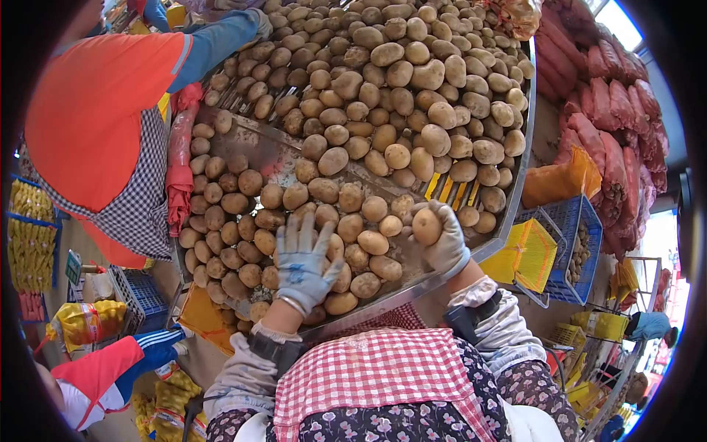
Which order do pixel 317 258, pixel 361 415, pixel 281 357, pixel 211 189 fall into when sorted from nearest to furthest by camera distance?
pixel 361 415 < pixel 281 357 < pixel 317 258 < pixel 211 189

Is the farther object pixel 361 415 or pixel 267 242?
pixel 267 242

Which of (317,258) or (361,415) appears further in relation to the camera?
(317,258)

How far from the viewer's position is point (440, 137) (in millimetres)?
372

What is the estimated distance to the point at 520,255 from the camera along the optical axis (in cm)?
53.0

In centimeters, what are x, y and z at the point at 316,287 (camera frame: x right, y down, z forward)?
(-5.6, 10.1, 36.4)

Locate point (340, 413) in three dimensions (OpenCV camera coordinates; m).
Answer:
(-0.009, 0.175, 0.158)

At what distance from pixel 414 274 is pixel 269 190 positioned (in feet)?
1.128

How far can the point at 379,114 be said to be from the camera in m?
0.442

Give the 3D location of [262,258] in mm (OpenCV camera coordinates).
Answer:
(-191, 68, 466)

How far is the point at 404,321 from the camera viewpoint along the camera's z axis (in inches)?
23.15

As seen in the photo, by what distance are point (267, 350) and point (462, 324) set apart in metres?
0.298

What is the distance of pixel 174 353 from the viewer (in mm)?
1044

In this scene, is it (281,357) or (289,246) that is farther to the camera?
(289,246)

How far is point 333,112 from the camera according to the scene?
1.405 feet

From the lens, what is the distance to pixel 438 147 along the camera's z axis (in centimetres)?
38.3

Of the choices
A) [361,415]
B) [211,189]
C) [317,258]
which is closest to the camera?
[361,415]

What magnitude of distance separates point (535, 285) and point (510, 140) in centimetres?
46.1

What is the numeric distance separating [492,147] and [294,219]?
417 millimetres

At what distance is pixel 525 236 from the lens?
545 mm

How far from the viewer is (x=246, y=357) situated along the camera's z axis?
278 millimetres

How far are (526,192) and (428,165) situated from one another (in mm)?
1202

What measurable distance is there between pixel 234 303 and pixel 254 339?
0.206m
